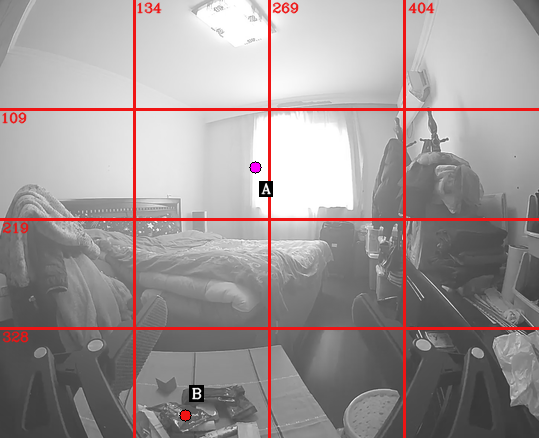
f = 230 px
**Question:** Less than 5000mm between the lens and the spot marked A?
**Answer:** yes

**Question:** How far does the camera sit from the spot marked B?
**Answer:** 288mm

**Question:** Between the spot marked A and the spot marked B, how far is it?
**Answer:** 3425mm

